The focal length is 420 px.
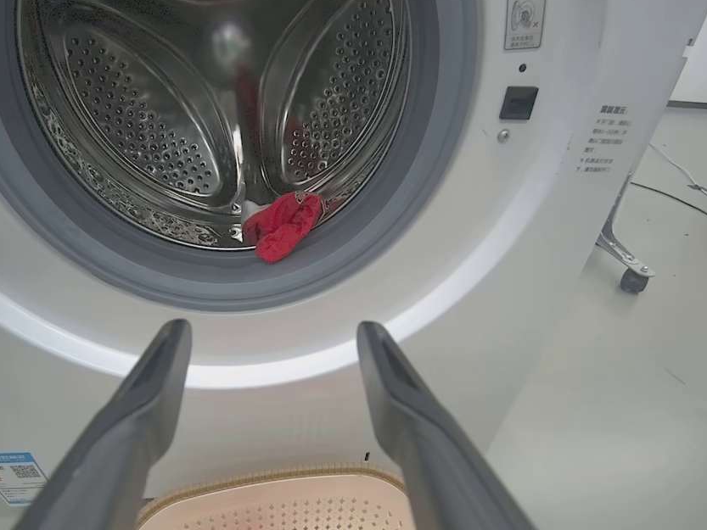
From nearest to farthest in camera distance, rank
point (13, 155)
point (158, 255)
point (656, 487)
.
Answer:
point (13, 155)
point (158, 255)
point (656, 487)

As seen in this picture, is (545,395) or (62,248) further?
(545,395)

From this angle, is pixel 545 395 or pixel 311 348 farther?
pixel 545 395

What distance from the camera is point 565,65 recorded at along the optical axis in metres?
0.275

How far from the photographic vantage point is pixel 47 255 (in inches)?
10.74

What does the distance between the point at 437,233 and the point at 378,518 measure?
269mm

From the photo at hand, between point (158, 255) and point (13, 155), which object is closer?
point (13, 155)

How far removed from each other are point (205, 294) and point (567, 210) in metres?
0.273

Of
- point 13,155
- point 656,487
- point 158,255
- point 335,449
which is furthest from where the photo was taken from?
point 656,487

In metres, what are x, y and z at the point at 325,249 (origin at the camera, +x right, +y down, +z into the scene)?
(-0.022, -0.012, 0.329)

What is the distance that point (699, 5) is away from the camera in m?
0.262

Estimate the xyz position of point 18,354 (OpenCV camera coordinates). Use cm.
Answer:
(-26.4, 7.2, 29.1)

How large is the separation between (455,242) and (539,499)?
1.296ft

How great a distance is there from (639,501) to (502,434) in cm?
16.7

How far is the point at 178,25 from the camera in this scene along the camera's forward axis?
44.4 cm

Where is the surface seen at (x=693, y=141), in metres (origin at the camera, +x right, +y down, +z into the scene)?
(1.572, -0.579, 2.172)

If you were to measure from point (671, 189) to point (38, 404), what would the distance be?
1.867 meters

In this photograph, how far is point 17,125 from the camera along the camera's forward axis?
0.770ft

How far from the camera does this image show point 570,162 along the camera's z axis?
301 mm

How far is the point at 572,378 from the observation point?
74.0 centimetres

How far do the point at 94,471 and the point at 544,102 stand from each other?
0.313m

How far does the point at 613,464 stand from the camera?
23.98 inches

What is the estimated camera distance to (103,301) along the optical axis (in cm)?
30.4
